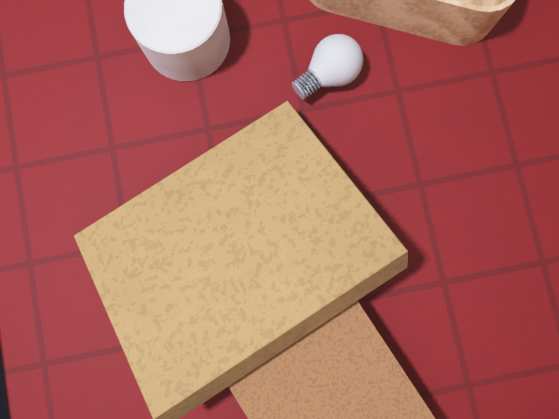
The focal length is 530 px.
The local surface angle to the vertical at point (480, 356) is 90 deg.
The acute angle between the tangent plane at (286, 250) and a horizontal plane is 21 deg.
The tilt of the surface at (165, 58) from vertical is 0 deg.
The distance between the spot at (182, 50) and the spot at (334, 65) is 7.9 cm.
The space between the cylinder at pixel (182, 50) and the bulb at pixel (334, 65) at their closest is 4.3 cm.
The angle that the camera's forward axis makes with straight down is 7 deg.
